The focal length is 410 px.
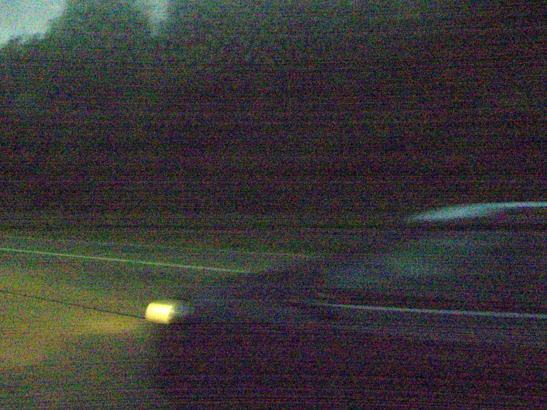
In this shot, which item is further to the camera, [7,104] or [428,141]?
[7,104]

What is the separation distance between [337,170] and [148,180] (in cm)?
1367

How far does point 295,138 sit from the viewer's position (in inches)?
1048

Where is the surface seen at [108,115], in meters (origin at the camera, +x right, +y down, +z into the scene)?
(-14.41, -7.49, 35.14)

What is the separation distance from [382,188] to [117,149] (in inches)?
916

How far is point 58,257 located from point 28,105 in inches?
1201

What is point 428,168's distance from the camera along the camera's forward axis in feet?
80.6

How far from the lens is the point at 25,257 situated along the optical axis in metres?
12.0

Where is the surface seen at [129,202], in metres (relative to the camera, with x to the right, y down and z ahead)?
(-10.34, -0.16, 28.99)

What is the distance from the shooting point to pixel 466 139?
21585mm

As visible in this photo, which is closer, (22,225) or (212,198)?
(22,225)

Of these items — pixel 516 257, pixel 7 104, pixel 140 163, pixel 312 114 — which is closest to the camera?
pixel 516 257

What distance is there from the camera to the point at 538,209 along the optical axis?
17976 mm

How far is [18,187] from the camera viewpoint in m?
40.8

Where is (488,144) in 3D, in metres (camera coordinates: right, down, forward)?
(9.08, -2.46, 18.35)

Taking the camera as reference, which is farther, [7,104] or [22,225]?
[7,104]

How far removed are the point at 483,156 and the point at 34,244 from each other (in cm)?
2085

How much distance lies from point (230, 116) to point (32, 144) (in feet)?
62.1

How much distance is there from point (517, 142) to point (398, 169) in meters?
6.00

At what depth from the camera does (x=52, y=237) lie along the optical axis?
64.5 feet

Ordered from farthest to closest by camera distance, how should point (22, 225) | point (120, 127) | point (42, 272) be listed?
point (120, 127) > point (22, 225) > point (42, 272)

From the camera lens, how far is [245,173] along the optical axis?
23.1m

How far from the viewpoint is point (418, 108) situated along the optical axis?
24678 millimetres
